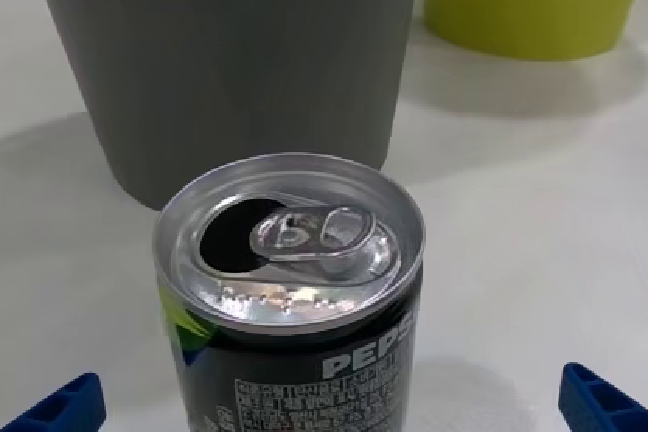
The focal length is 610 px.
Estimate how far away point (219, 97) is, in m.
0.243
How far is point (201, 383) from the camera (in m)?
0.117
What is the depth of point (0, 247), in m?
0.274
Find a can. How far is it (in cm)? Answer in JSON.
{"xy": [289, 316], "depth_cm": 10.4}
